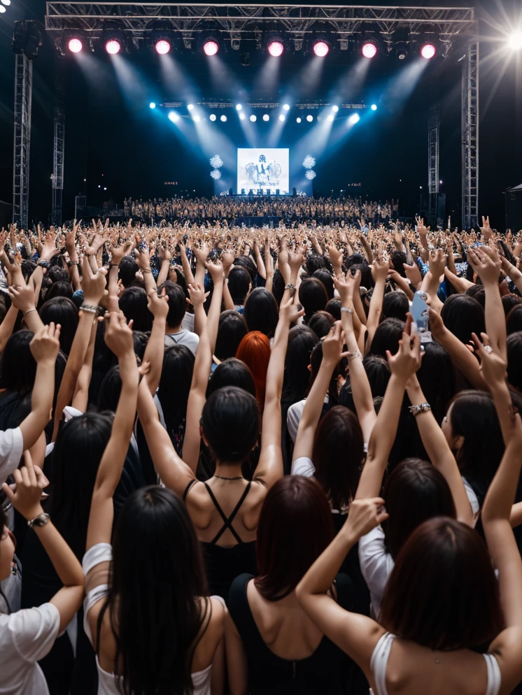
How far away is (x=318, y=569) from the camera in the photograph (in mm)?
1278

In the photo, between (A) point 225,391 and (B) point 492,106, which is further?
(B) point 492,106

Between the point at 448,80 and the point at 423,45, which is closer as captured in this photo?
the point at 423,45

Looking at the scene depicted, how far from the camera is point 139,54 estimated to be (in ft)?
46.1

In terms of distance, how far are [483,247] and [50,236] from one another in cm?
271

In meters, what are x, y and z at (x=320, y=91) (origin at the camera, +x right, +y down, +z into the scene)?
(1.65, -7.12, 17.66)

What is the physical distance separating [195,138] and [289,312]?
18872 millimetres

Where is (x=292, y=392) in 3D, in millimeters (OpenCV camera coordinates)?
(148, 209, 2944)

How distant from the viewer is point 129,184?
1930 centimetres

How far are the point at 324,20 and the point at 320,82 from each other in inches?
202

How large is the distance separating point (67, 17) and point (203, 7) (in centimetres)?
252

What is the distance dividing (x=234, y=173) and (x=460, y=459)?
1973 cm

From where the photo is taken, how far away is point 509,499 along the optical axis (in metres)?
1.45

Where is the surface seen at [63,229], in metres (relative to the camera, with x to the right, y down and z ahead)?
(-3.59, -2.14, 11.52)

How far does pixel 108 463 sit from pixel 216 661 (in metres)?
0.55

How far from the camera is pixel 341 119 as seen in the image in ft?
65.8

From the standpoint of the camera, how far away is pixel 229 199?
19.0m

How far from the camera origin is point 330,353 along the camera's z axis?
2067mm

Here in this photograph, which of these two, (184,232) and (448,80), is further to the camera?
(448,80)

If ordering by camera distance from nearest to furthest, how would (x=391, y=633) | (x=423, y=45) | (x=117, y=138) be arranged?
(x=391, y=633) → (x=423, y=45) → (x=117, y=138)

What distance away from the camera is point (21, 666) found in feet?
4.43

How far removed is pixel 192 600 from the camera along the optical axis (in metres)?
1.31

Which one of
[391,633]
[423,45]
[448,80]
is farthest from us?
[448,80]
